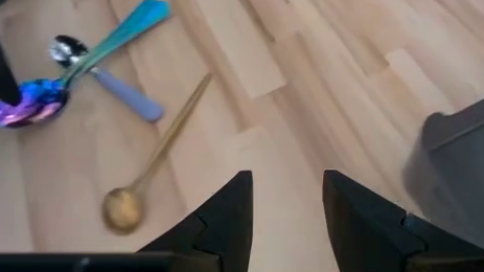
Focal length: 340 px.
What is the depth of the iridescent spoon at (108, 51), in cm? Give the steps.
Physical size ≈ 20.9 cm
Opposite edges: (0, 126), (168, 10)
Size in pixels = √((168 - 0)² + (126 - 10)²) = 204 px
Distance = focal length · physical size / size in pixels = 340 · 20.9 / 204 = 34.8 cm
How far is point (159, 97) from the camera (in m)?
0.345
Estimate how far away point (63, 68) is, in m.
0.377
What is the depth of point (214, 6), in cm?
38.8
